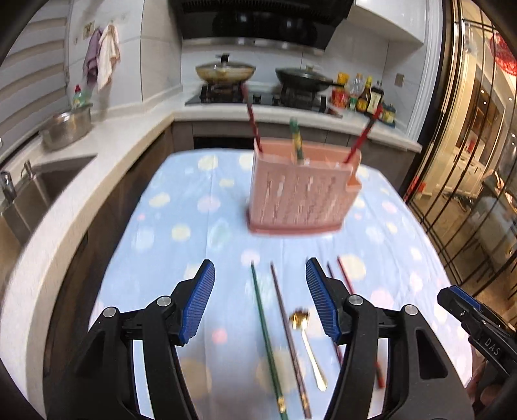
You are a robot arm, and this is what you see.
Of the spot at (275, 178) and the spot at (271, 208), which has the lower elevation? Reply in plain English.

Of the spot at (275, 178) and the spot at (271, 208), the spot at (271, 208) is lower.

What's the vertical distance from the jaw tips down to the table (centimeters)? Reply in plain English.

To bring its tips level with the table, the hand must descend 14.6 centimeters.

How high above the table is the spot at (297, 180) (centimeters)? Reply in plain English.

Relative to the table, the height of the spot at (297, 180) is 11.4 centimeters.

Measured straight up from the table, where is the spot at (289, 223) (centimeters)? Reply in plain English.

Measured up from the table, the spot at (289, 223) is at 2.8 centimeters.

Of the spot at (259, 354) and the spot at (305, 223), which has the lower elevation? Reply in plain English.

Of the spot at (259, 354) and the spot at (305, 223), the spot at (259, 354) is lower.

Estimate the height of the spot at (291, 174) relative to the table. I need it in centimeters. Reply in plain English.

Measured up from the table, the spot at (291, 174) is at 12.3 centimeters.

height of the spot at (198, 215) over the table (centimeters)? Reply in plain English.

Measured up from the table, the spot at (198, 215) is at 0.0 centimeters.

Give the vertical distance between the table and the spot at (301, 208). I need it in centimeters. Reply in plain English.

Measured up from the table, the spot at (301, 208) is at 5.9 centimeters.

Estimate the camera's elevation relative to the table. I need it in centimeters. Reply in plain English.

The camera is 26.0 centimeters above the table.

